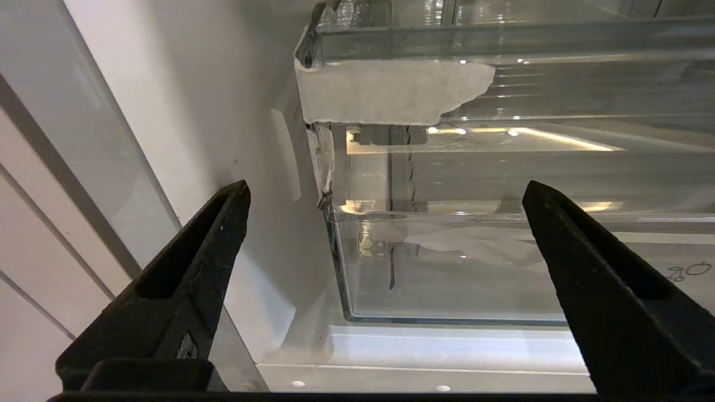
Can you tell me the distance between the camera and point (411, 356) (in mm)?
186

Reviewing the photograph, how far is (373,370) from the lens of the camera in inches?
7.05

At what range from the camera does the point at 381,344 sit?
0.185 m

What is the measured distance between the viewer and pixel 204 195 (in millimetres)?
117

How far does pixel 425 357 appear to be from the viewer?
7.34 inches
